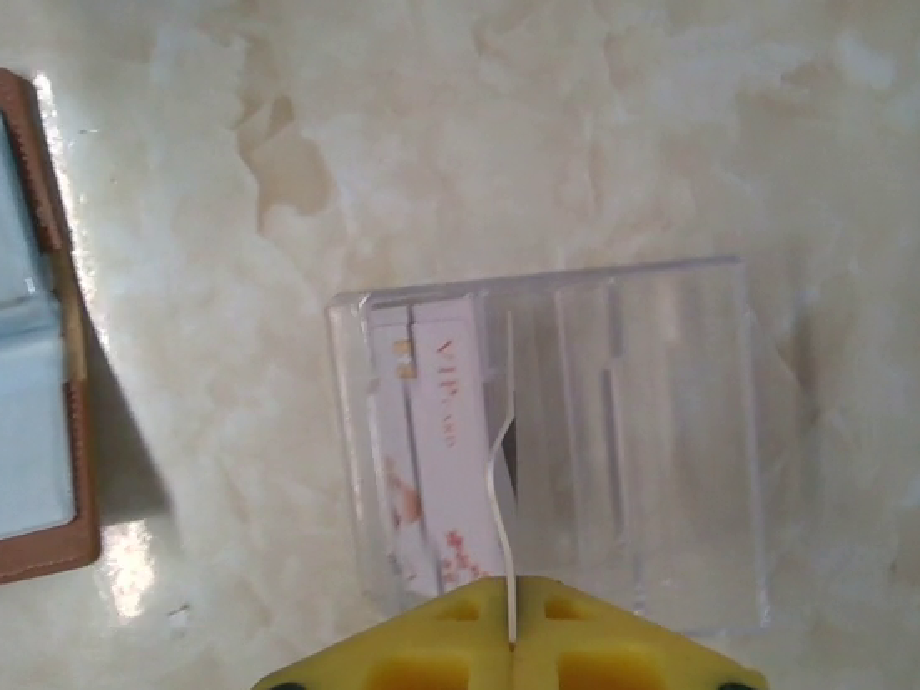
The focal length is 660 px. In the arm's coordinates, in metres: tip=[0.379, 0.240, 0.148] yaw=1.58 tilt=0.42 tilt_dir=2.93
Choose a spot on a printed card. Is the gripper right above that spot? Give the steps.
Printed card: at (431, 441)
Spot straight below the gripper: (479, 476)
Offset right in the picture ≈ -0.013 m
Offset up in the picture ≈ 0.009 m
Picture right, in the arm's axes = (cos(yaw), sin(yaw)) = (cos(1.58), sin(1.58)) = (-0.009, 1.000)
Picture up, in the arm's axes = (-sin(yaw), cos(yaw)) = (-1.000, -0.009)
Move = offset right × picture right + offset up × picture up = -0.013 × (-0.009, 1.000) + 0.009 × (-1.000, -0.009) = (-0.009, -0.013) m
Target = tip + move = (0.379, 0.240) + (-0.009, -0.013) = (0.370, 0.227) m
Distance to move = √((-0.009)² + (-0.013)²) = 0.016 m
Lined up (within 0.02 m)? 0.016 < 0.02, so yes
